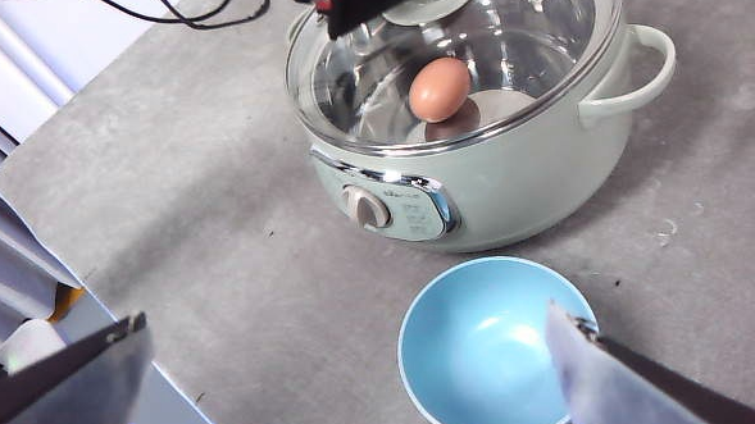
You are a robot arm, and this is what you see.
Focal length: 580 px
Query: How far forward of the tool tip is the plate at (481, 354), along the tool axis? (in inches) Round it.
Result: 8 inches
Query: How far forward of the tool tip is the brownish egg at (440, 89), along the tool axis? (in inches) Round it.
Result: 13 inches
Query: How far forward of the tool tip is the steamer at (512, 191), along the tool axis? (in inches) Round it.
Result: 9 inches
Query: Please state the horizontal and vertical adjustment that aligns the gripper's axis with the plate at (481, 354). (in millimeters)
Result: 86 millimeters right, then 157 millimeters down
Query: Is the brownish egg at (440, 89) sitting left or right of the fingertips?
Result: Right
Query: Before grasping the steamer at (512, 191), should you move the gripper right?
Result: Yes
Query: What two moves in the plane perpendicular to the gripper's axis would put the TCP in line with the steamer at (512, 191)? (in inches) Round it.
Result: 4 inches right, then 2 inches down
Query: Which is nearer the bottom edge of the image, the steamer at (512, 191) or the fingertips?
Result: The fingertips
